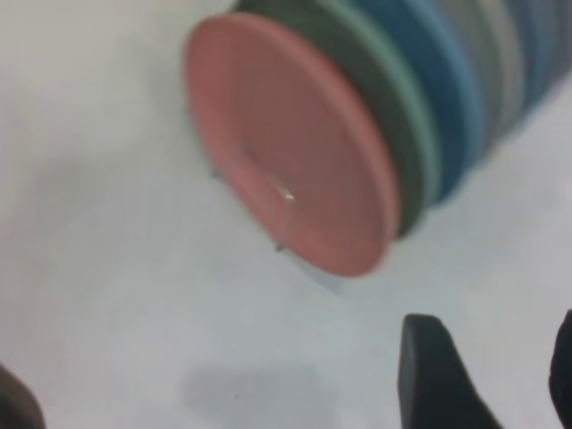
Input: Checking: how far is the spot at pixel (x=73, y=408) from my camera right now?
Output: 16 inches
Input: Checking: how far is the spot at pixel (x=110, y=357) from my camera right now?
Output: 16 inches
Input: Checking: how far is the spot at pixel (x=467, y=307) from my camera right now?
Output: 19 inches
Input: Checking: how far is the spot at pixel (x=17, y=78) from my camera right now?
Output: 18 inches
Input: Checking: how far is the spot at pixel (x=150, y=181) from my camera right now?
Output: 18 inches
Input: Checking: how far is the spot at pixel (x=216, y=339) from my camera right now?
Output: 17 inches
